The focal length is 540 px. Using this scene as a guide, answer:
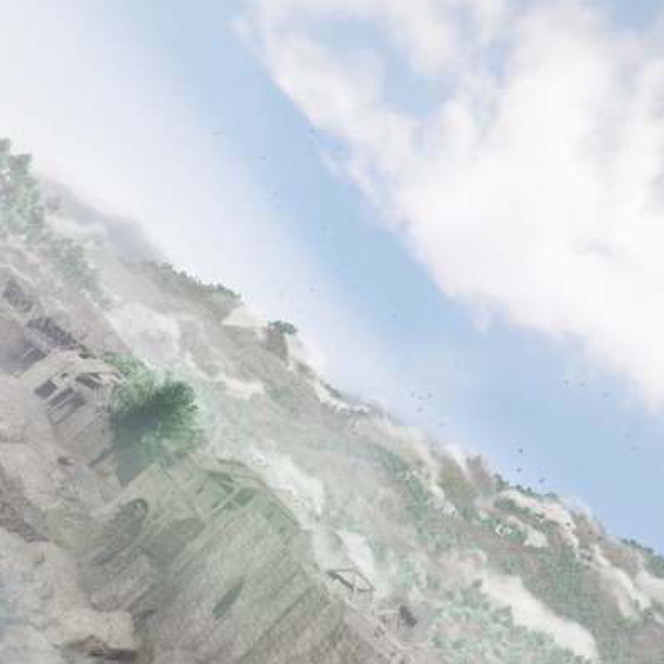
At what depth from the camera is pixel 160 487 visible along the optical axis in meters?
43.1

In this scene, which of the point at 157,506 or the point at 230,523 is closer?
the point at 230,523

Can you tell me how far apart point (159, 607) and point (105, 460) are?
3677cm

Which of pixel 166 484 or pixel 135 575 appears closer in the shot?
pixel 135 575

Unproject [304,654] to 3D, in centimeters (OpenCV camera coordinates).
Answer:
(-142, 1663, 2606)

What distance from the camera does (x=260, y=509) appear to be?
52157 millimetres

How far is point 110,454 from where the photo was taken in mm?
67526

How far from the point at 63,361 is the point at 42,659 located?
57028 mm

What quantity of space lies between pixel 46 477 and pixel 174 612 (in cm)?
2007

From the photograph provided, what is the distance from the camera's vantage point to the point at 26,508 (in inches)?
1558

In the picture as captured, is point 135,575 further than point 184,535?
No

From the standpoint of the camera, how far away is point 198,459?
184 feet

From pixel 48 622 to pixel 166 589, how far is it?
21.7ft

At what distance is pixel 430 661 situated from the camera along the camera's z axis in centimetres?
6838

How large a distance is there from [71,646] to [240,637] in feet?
28.3

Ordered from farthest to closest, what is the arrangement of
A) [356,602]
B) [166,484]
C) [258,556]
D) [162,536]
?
[356,602] > [166,484] > [162,536] > [258,556]

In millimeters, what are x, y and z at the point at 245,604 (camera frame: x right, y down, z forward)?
(-5044, 16182, 30787)

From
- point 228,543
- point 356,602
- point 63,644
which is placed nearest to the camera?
point 63,644

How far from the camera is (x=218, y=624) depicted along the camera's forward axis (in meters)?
30.7

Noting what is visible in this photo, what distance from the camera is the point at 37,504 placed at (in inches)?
1665

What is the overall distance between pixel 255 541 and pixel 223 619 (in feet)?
16.4

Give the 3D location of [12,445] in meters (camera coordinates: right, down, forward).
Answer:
(-27.05, 10.31, 49.35)

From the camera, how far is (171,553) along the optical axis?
40.4m
